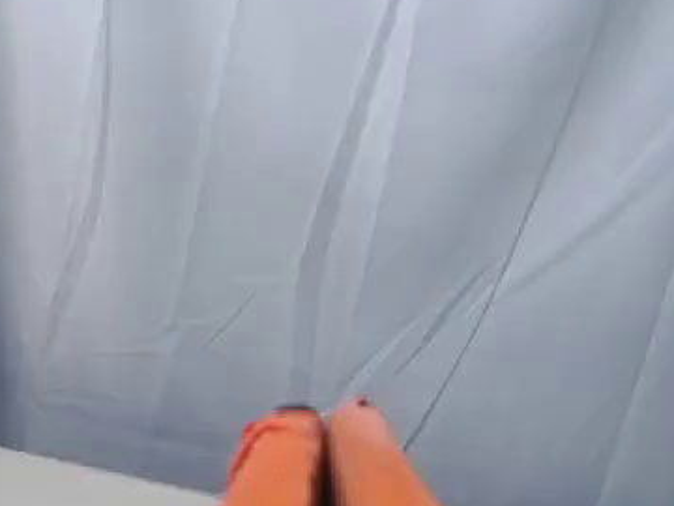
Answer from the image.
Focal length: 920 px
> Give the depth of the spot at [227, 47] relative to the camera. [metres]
0.729 m
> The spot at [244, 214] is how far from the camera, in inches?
29.7 in
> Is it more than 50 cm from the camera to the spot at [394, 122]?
Yes
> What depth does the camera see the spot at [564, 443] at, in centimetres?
81.7 cm
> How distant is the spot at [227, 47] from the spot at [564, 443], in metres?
0.445 m
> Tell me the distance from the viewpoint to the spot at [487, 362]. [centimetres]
79.7 cm
